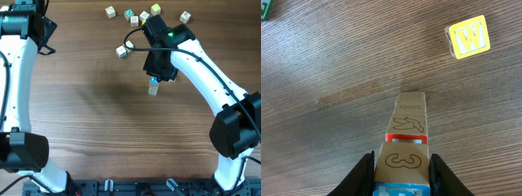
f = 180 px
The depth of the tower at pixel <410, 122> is 136 millimeters.
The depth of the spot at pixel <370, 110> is 223 millimeters.
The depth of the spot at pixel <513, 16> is 161 millimeters.
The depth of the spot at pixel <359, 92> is 216 millimeters.
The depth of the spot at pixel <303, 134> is 253 millimeters.
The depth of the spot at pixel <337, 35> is 196 millimeters.
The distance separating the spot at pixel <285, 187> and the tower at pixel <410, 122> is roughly 282 millimeters.
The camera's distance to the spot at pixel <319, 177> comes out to 280 millimeters.
